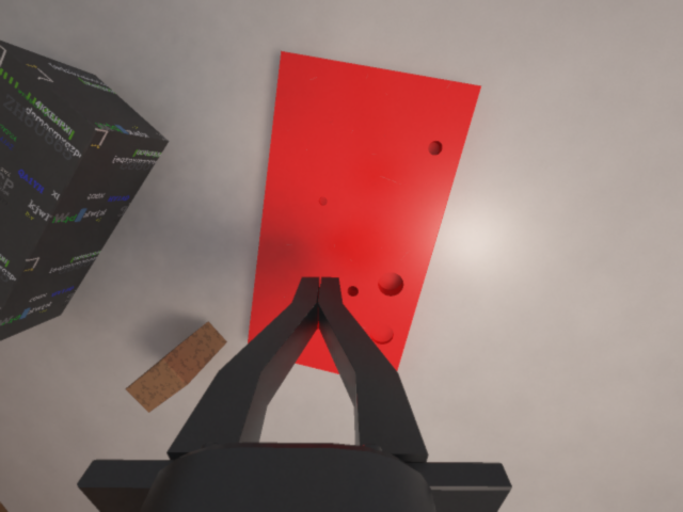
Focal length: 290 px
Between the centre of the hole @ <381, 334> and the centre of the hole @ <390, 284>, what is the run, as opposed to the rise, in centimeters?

4.0

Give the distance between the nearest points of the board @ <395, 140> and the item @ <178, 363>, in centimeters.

2.6

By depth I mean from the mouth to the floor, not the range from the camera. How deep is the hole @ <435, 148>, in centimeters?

1.0

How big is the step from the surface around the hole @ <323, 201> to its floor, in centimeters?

0.3

